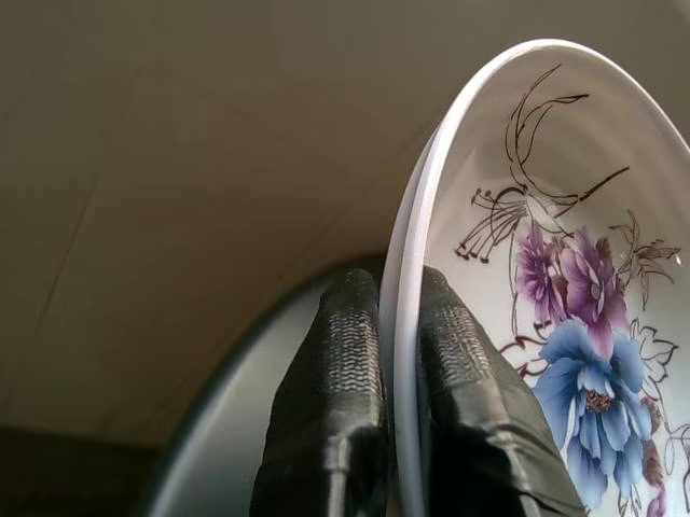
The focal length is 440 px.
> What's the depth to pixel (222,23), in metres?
0.271
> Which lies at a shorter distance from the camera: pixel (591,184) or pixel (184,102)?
pixel (591,184)
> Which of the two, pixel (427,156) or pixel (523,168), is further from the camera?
pixel (523,168)
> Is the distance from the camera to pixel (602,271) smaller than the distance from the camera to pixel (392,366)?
no
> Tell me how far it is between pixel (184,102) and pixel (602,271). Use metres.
0.280
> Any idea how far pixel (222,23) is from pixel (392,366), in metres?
0.271
